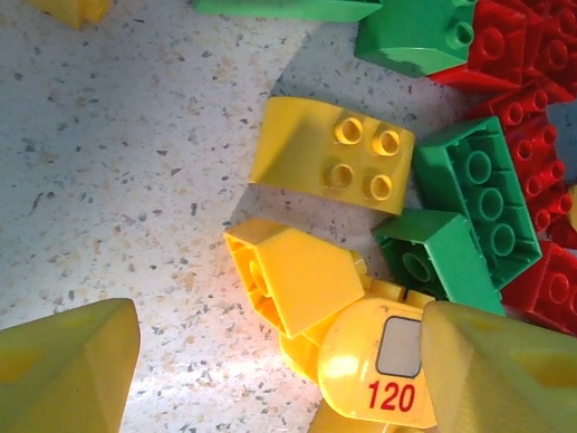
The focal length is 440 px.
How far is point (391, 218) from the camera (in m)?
0.18
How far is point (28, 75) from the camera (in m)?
0.13
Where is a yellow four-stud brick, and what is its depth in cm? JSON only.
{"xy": [328, 148], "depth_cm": 14.7}
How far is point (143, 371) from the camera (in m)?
0.14
